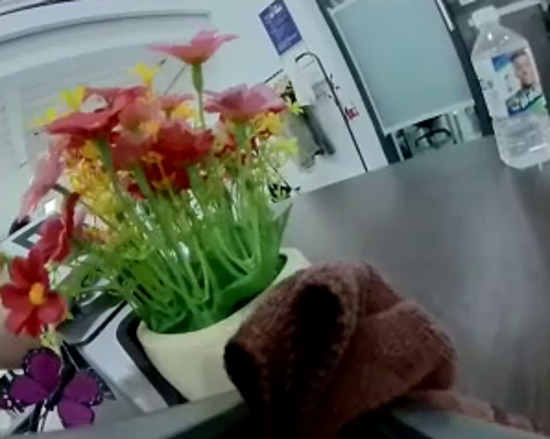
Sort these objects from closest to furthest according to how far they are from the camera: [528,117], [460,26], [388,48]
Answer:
[528,117] < [460,26] < [388,48]

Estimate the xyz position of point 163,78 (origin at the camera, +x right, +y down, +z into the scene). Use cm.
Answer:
(-142.5, -179.3, 330.4)

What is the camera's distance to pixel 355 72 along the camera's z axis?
2334 mm

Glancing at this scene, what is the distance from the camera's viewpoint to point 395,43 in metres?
2.025

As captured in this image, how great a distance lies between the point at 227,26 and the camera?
2502mm

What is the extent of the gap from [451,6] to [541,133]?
225.9 cm

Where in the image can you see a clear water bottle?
[515, 93]

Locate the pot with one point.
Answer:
(196, 351)

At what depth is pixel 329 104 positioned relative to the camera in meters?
2.237

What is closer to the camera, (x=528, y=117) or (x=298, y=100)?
(x=528, y=117)

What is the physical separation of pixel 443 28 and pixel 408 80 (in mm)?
509

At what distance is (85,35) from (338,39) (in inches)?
82.42

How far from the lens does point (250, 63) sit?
101.12 inches

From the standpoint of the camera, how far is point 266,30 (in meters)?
2.305

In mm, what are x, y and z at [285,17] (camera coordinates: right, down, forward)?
(54, -1744, 2156)

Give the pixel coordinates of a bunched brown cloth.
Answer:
(338, 336)

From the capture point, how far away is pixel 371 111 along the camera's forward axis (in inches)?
95.36

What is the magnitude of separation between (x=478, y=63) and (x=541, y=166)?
5.64 inches

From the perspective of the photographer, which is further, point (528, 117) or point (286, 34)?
point (286, 34)

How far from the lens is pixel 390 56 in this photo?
2106mm
